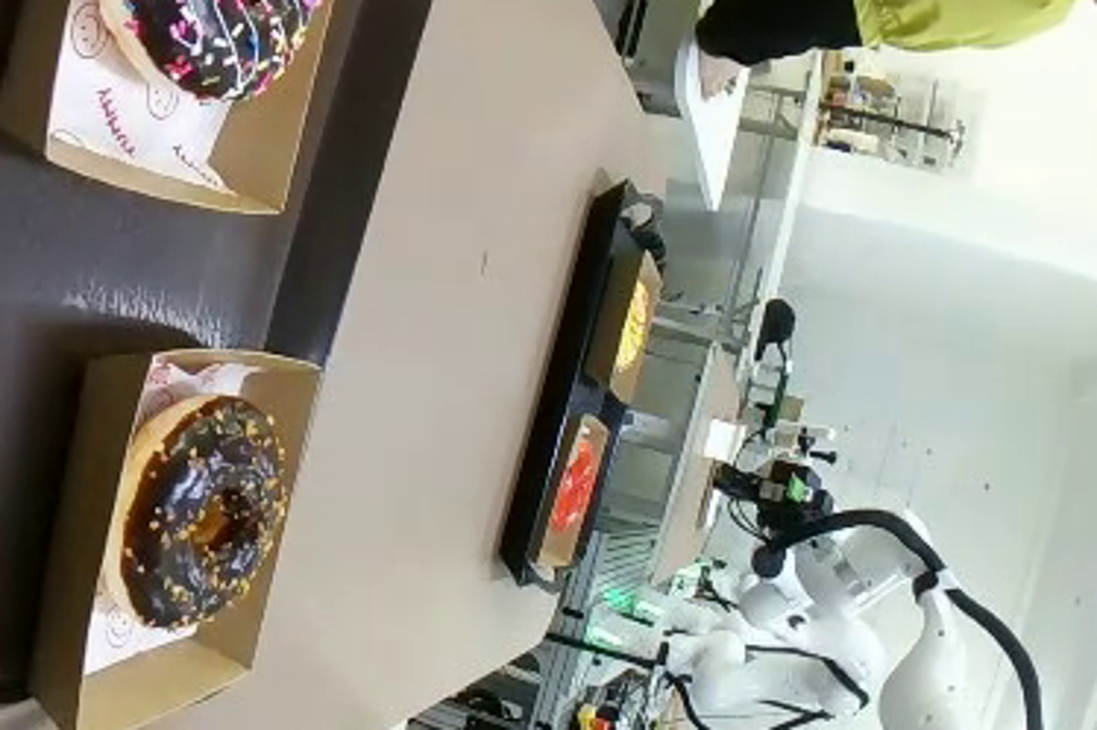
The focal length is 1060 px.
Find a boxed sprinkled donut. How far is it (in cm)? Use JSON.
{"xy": [189, 435], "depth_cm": 37.2}
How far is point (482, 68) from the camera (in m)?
0.620
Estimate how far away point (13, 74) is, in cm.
27.1
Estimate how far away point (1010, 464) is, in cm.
438.6
